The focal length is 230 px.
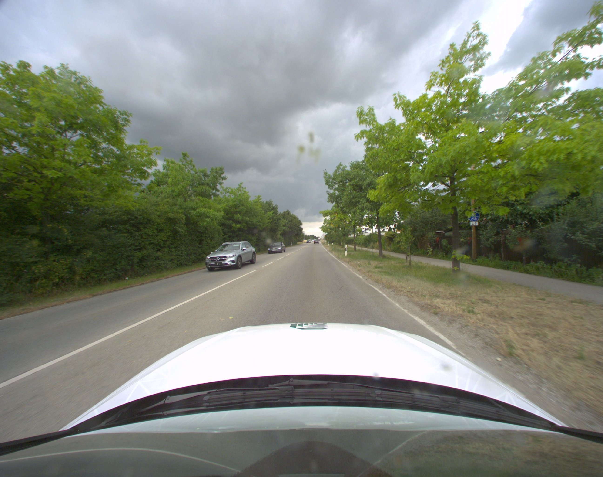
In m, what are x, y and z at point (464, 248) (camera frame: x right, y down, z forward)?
(10.37, 0.71, 14.72)

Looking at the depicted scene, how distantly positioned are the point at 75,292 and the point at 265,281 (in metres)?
6.38

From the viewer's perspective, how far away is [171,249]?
1467 centimetres

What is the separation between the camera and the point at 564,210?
1039 cm

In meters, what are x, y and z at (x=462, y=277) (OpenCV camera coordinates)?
(4.93, 1.26, 7.10)

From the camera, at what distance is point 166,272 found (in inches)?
469

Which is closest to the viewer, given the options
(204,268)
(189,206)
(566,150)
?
(566,150)

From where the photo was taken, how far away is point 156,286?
8.37 m

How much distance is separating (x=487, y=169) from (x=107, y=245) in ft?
48.9

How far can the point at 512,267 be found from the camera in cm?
1061

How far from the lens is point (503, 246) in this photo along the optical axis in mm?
11795

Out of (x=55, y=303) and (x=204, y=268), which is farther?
(x=204, y=268)

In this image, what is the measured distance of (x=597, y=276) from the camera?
294 inches

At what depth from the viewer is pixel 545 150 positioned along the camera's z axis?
4.66 m

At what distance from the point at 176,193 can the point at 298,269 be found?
10.6 metres

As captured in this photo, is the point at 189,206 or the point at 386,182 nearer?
the point at 386,182

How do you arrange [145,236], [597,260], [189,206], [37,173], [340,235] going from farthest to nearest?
[340,235] > [189,206] > [145,236] > [37,173] > [597,260]

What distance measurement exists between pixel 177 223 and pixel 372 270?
1286cm

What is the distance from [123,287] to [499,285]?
1271 cm

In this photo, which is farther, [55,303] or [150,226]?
[150,226]

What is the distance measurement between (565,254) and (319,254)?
50.6 ft

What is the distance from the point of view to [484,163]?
584 centimetres

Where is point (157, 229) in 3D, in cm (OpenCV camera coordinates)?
(-886, -46, 1352)
